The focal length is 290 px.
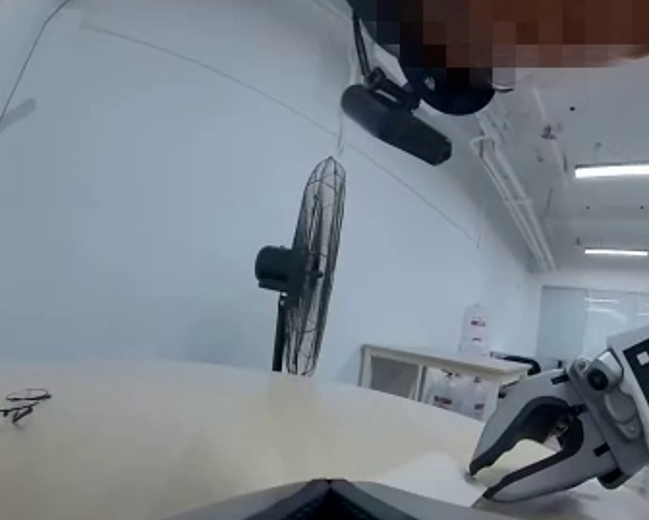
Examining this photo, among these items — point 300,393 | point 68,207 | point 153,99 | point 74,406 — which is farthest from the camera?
point 153,99

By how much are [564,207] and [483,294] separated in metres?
3.02

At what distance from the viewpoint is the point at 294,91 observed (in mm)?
1838

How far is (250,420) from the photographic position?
337 mm

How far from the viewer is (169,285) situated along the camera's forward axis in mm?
1275

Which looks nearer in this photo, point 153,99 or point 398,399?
point 398,399

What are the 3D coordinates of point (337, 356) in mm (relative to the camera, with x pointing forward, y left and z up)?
(1933, -88, -664)

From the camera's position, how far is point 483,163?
10.022 ft

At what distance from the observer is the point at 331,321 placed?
1915 millimetres

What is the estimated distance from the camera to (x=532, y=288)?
590.4 centimetres

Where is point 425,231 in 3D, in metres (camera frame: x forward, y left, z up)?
(2.788, -0.971, 0.302)

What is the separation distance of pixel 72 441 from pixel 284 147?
1.78m

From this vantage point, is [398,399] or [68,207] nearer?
[398,399]

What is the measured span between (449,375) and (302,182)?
245.6 cm

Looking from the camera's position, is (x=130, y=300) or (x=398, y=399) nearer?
(x=398, y=399)

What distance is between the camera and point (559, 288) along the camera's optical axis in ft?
18.44

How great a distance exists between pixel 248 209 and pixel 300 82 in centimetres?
97.6

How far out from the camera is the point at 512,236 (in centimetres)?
498.5

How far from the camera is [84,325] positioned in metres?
1.00

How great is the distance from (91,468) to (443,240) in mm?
3240

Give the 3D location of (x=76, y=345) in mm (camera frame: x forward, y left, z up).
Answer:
(969, 1044, -297)

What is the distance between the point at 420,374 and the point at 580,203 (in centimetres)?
497.1

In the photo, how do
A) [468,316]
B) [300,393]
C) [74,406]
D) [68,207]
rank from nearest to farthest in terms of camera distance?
[74,406], [300,393], [68,207], [468,316]
